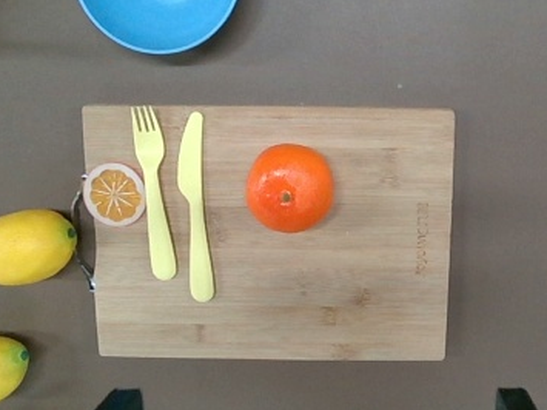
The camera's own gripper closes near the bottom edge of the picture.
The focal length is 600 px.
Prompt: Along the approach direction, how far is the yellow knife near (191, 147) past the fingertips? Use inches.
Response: 14.5 in

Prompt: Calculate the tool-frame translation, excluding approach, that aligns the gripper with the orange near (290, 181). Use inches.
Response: left: 1.8 in, then up: 1.2 in

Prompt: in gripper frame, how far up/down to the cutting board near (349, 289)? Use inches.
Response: down: 3.0 in

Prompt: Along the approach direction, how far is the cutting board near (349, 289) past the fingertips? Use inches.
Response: 15.1 in

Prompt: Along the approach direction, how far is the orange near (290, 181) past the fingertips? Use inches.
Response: 12.5 in

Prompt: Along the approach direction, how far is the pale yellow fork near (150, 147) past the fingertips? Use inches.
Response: 14.4 in

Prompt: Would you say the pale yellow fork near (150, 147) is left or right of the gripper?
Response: left

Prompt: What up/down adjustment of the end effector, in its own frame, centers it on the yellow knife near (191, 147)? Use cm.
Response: up: 5.6 cm

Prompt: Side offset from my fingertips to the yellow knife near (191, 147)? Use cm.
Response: left: 13.8 cm

